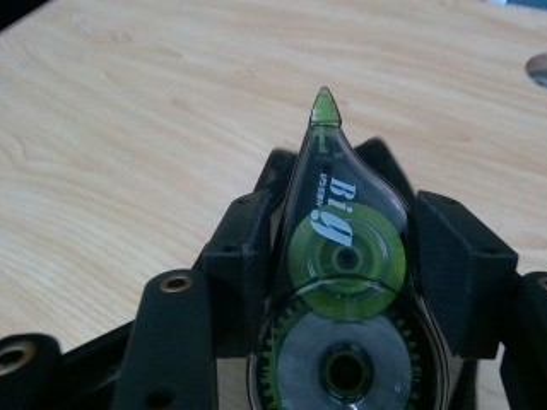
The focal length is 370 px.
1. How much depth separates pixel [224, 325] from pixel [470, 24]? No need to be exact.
approximately 26 centimeters
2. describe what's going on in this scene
a black gripper is holding a see-through correction tape dispenser with green parts inside. behind it is a light tabletop with a wood grain pattern.
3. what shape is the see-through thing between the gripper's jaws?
like a teardrop with a pointed tip
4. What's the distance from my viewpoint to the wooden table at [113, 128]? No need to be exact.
approximately 33 centimeters
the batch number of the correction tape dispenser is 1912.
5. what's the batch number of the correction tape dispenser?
its batch number is 1912.
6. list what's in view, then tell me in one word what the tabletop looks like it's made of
wood
